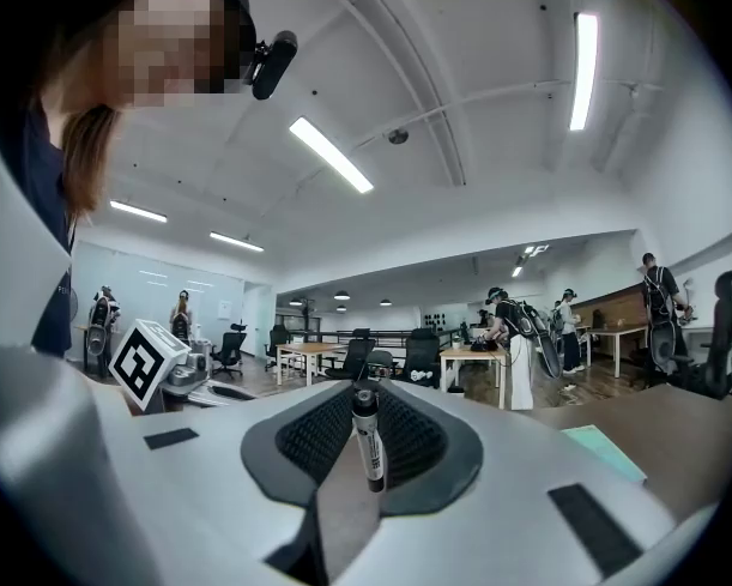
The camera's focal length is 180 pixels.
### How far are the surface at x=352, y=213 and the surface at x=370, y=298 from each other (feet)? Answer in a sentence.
Between the surface at x=352, y=213 and the surface at x=370, y=298, the distance is 8.0 ft.

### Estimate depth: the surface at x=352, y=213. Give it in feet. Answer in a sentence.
The surface at x=352, y=213 has a depth from the camera of 12.5 ft.

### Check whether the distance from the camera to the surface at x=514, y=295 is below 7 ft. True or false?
false

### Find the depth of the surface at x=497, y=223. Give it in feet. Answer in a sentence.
From the look of it, the surface at x=497, y=223 is 7.2 ft from the camera.

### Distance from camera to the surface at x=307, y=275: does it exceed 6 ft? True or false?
true

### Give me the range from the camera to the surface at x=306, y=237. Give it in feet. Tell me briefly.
The surface at x=306, y=237 sits 15.4 ft from the camera.

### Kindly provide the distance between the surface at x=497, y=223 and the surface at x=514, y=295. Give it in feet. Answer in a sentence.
The surface at x=514, y=295 lies at a distance from the surface at x=497, y=223 of about 11.6 ft.

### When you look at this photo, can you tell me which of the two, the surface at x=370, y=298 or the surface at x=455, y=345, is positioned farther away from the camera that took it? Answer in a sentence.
Checking the surface at x=370, y=298 against the surface at x=455, y=345, the farther from the camera turns out to be the surface at x=370, y=298.

